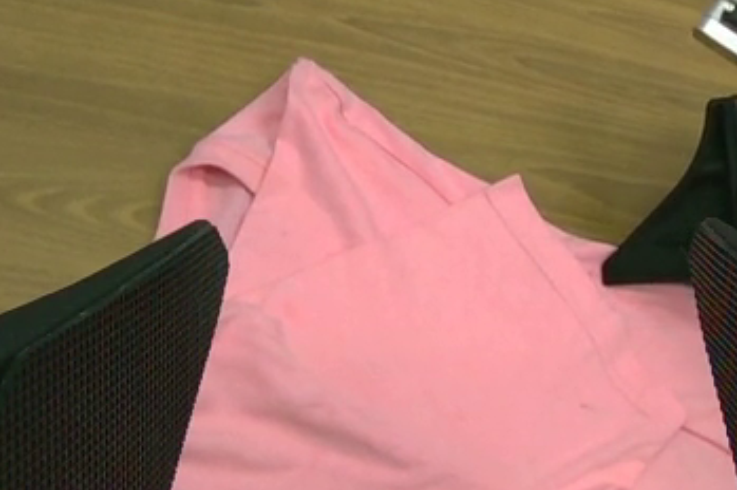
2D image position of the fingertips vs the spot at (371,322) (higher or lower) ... higher
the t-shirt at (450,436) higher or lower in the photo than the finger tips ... lower
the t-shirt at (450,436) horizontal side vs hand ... left
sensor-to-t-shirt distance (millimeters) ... 398
